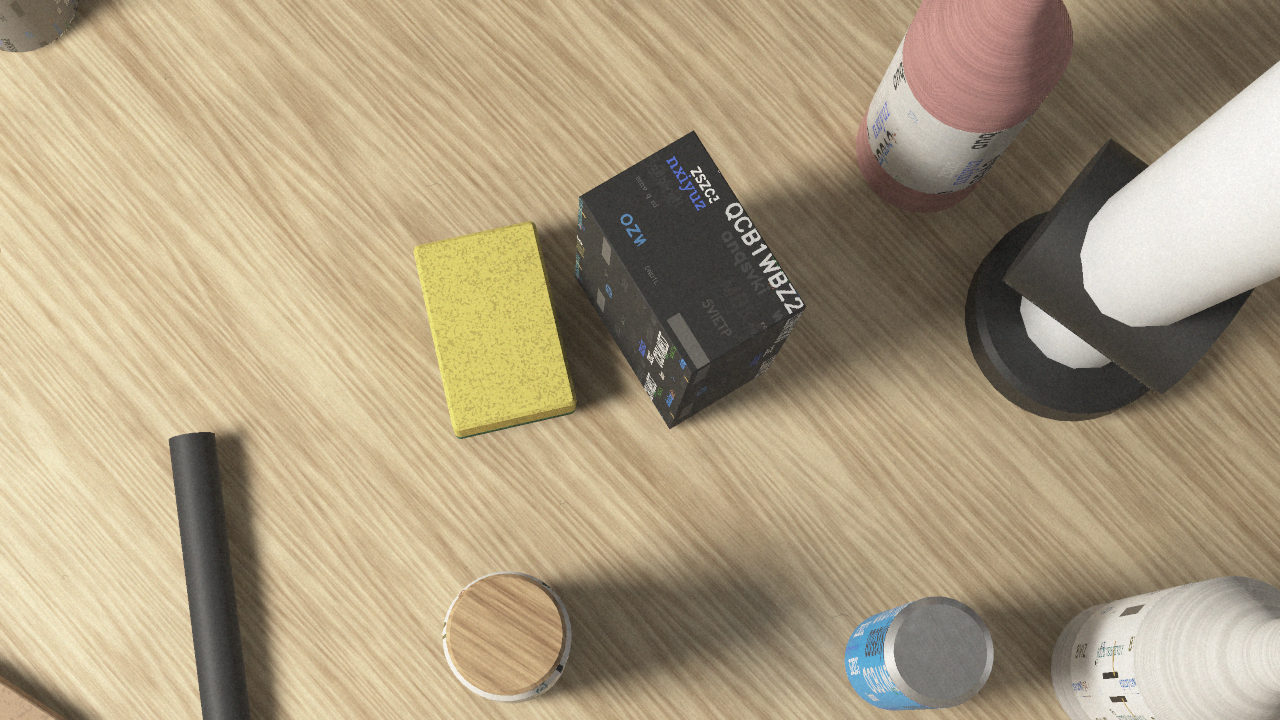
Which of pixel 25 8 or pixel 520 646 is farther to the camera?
pixel 25 8

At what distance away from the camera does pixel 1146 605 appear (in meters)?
0.921

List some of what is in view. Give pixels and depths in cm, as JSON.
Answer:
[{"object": "sponge", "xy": [495, 329], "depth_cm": 103.9}, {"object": "box", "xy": [683, 279], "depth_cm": 90.9}]

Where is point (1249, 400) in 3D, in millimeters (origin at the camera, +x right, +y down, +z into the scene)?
(343, 23, 1084)

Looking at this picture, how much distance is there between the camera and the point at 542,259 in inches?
41.29

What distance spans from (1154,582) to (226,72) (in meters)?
0.594

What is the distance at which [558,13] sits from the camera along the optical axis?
1.109 meters

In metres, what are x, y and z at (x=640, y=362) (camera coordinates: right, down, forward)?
(0.000, 0.001, 1.028)

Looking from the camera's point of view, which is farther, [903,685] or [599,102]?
[599,102]

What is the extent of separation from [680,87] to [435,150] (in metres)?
0.145

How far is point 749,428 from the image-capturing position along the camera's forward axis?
42.07 inches

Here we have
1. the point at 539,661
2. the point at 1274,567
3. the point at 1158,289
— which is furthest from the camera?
the point at 1274,567

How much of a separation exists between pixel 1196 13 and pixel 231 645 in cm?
65.6

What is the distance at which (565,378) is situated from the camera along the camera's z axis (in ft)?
3.398

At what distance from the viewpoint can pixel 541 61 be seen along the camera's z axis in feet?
3.619

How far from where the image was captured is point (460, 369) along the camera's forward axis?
1034 mm

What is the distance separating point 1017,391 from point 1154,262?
0.834ft

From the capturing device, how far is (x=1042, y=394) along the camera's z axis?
41.09 inches
